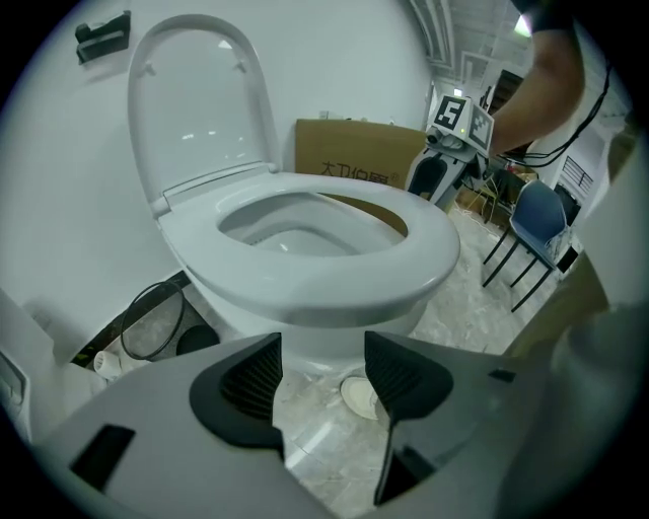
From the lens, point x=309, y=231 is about 44.7cm away.
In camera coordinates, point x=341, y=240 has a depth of 38.3cm.
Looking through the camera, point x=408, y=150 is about 45.5cm away.
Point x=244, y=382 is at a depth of 5.0cm.
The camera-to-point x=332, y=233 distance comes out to 38.9cm.
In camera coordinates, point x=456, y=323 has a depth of 61.9cm.
